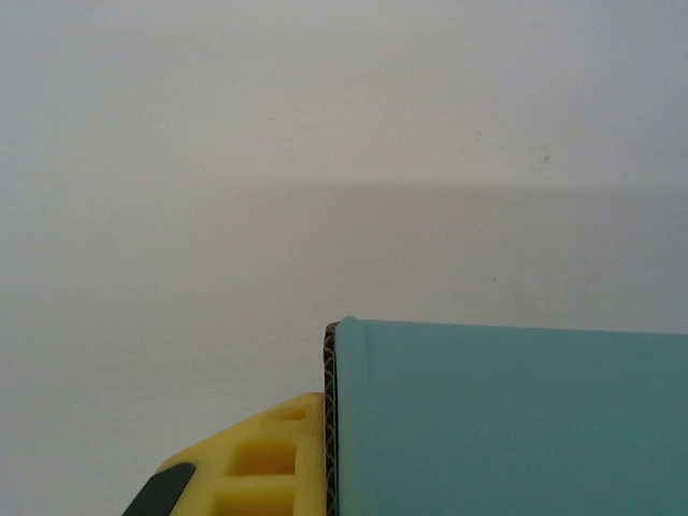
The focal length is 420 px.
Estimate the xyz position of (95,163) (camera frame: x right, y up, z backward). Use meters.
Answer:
(-0.130, 0.050, -0.222)

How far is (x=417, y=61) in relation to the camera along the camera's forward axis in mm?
247

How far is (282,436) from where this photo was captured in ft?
0.233

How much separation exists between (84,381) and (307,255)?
0.115 metres

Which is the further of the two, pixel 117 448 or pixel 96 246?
pixel 96 246

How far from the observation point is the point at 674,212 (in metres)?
0.216

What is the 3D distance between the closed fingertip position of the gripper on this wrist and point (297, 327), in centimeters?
10.4

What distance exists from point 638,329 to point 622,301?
14 millimetres

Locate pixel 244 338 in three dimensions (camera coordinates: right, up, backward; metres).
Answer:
(-0.044, -0.037, -0.193)

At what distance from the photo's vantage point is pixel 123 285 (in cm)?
20.0

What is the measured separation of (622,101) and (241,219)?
225mm

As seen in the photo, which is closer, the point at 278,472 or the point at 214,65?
the point at 278,472

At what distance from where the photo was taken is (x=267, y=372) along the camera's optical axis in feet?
0.616

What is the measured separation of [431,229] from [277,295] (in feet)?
0.271

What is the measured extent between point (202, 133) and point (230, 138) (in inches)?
0.62

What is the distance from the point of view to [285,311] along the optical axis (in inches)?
7.76

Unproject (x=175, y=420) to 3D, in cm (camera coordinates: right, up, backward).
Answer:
(-7.1, -7.0, -18.1)

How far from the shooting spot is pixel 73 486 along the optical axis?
0.562 feet

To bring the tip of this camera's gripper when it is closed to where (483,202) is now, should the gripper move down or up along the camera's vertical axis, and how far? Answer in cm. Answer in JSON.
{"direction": "up", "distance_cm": 6.3}

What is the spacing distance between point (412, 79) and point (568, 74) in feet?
0.302

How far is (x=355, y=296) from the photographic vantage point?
200 mm

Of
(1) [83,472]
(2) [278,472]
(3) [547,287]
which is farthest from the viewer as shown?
(3) [547,287]

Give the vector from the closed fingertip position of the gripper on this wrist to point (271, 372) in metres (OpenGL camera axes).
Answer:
(-0.033, -0.016, -0.095)

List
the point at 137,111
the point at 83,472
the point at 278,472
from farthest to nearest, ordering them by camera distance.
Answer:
the point at 137,111, the point at 83,472, the point at 278,472

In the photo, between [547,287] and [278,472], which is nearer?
[278,472]

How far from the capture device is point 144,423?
0.180 meters

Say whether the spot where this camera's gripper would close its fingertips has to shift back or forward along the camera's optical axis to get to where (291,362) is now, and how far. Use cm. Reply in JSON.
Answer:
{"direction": "forward", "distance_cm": 9.6}
